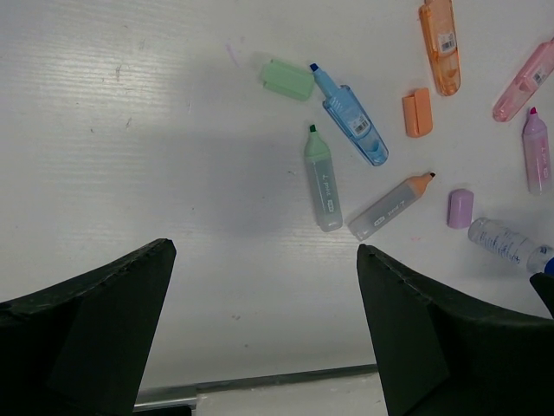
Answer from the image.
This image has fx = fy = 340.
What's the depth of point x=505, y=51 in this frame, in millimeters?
329 millimeters
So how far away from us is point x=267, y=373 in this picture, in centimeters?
38.9 centimeters
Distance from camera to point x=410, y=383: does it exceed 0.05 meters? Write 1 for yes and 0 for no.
1
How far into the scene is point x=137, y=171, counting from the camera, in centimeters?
28.2 centimeters
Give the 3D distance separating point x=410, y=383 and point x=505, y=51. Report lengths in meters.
0.365 meters
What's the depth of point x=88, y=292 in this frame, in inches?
3.4 inches
